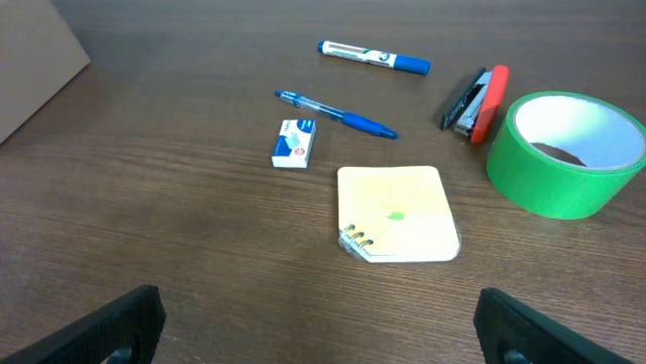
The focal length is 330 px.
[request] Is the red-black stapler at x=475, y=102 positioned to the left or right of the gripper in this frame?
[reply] Right!
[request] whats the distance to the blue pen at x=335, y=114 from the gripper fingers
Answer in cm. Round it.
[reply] The fingertips are 26 cm from the blue pen at x=335, y=114.
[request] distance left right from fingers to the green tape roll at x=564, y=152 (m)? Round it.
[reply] Should be 0.21 m to the right.
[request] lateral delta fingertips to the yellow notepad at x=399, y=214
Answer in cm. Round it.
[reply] 6 cm to the right, approximately.
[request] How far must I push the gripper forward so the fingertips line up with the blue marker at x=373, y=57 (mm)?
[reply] 339 mm more.
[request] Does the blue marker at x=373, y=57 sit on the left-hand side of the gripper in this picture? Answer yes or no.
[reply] No
